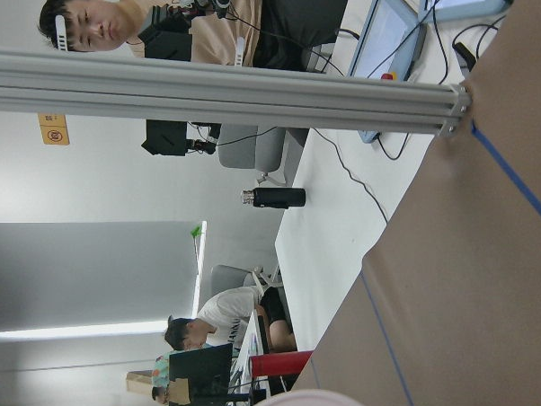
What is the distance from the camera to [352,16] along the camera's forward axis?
3.655 feet

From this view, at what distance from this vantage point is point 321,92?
494 mm

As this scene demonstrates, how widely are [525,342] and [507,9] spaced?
46.6cm

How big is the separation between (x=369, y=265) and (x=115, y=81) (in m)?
0.567

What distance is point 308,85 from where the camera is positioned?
486mm

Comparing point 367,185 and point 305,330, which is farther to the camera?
point 305,330

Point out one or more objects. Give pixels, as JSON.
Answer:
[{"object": "cup", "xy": [297, 402]}]

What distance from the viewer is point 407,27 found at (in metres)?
0.817

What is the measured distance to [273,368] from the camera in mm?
1300

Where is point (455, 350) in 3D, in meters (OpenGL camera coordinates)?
(0.259, -0.208, -0.584)

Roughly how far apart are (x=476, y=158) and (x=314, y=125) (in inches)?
8.61

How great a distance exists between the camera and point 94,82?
17.20 inches

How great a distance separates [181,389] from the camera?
2108 millimetres

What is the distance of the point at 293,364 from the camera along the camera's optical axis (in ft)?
4.308

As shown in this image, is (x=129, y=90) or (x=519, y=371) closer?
(x=129, y=90)

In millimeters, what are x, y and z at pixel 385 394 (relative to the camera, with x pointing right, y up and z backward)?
(211, -353, -766)

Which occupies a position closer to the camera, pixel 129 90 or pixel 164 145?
pixel 129 90

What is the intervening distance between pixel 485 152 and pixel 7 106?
0.558m
